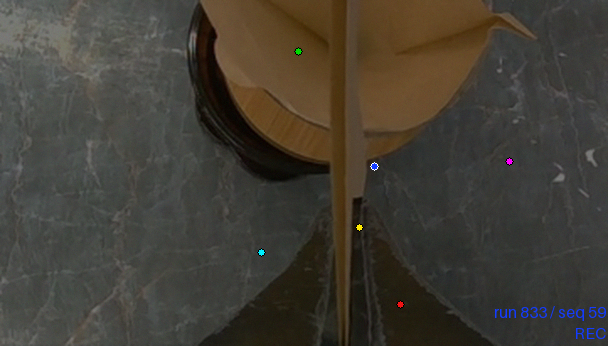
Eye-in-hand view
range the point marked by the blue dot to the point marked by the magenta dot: 8 cm
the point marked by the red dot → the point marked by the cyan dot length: 30 cm
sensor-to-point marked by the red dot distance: 9 cm
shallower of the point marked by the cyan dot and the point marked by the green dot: The point marked by the green dot
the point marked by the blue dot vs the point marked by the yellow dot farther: The point marked by the blue dot
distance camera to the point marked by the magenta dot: 42 cm
